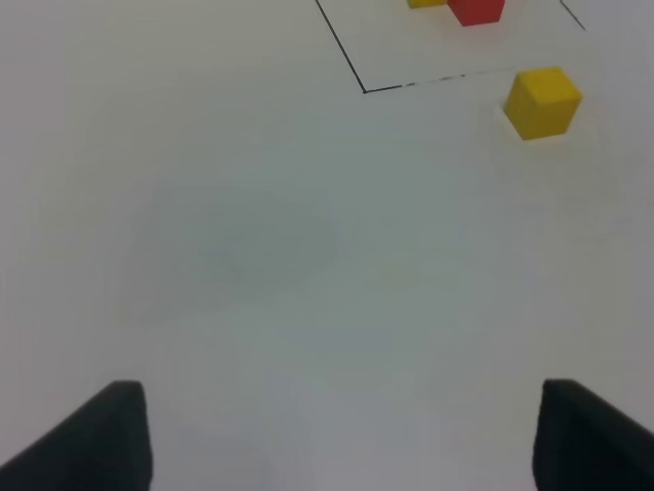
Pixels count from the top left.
Does the yellow cube at [544, 101] measure over 6 inches across? No.
The location of the red cube at [484, 14]: how do I move the yellow cube at [544, 101] there, using the camera's left/right, up/down and forward/back? Use inches. Positive means right and up and forward. (-0.6, 4.4, 4.7)
